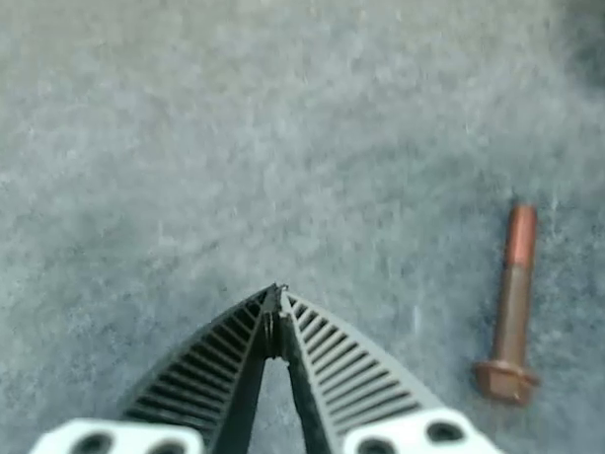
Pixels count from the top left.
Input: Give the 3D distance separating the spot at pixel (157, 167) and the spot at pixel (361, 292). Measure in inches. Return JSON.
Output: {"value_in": 5}
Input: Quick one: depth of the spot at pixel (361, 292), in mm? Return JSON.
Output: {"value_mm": 173}
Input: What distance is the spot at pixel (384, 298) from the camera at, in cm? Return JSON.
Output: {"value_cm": 17}
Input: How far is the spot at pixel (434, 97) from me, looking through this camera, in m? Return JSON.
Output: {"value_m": 0.21}
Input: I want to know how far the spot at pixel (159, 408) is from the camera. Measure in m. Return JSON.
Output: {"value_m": 0.08}
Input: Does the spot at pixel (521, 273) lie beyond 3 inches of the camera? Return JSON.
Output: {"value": true}
